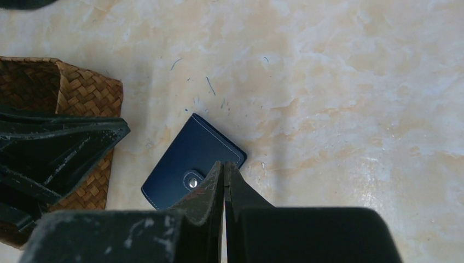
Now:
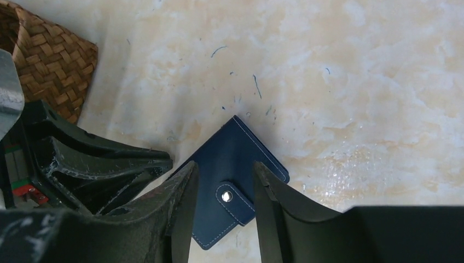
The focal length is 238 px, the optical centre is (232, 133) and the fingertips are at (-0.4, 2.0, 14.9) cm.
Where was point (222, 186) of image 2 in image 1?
[188, 174]
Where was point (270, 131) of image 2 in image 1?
[226, 121]
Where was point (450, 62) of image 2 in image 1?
[369, 28]
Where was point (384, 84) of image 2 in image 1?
[316, 59]
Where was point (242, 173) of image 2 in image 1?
[204, 161]
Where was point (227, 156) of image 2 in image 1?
[191, 149]
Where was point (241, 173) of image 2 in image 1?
[202, 161]
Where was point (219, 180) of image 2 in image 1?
[185, 169]
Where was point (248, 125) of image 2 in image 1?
[208, 119]
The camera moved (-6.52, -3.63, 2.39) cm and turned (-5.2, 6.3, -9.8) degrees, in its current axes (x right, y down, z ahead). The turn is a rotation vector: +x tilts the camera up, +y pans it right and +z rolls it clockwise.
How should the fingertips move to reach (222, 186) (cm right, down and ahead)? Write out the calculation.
Same point in image 1: (188, 174)
Lens distortion: small
With the camera's turn undone = (188, 174) rotated by (5.2, -6.3, 9.8) degrees = (156, 143)
Shift in x = 156 - 222 = -66 px
Pixels from centre = 156 - 232 = -76 px
Depth = (focal length * move right - pixels from centre * move ahead) / shift = (238 * (-6.52) - (-76) * 2.39) / (-66) = (-1551.76 - (-181.64)) / (-66) = -1370.12 / (-66) = 20.8 cm
Right of the camera = (x - centre x) * depth / focal length = (222 - 232) * 20.8 / 238 = -0.9 cm
Down from the camera = (y - centre y) * depth / focal length = (186 - 133) * 20.8 / 238 = 4.6 cm
Offset = (right, down, depth) - fingertips = (-0.9, 4.6, 20.8) - (-0.4, 2.0, 14.9) = (-0.5, 2.6, 5.9) cm
If I closed now, would that point be between the fingertips? no
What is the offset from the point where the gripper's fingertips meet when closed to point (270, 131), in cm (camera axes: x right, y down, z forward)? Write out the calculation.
Same point in image 1: (226, 121)
Lens distortion: small
With the camera's turn undone = (226, 121) rotated by (5.2, -6.3, 9.8) degrees = (204, 96)
Shift in x = 204 - 270 = -66 px
Pixels from centre = 204 - 232 = -28 px
Depth = (focal length * move right - pixels from centre * move ahead) / shift = (238 * (-6.52) - (-28) * 2.39) / (-66) = (-1551.76 - (-66.92)) / (-66) = -1484.84 / (-66) = 22.5 cm
Right of the camera = (x - centre x) * depth / focal length = (270 - 232) * 22.5 / 238 = 3.6 cm
Down from the camera = (y - centre y) * depth / focal length = (131 - 133) * 22.5 / 238 = -0.2 cm
Offset = (right, down, depth) - fingertips = (3.6, -0.2, 22.5) - (-0.4, 2.0, 14.9) = (4.0, -2.2, 7.6) cm
If I closed now, would that point be between the fingertips? no
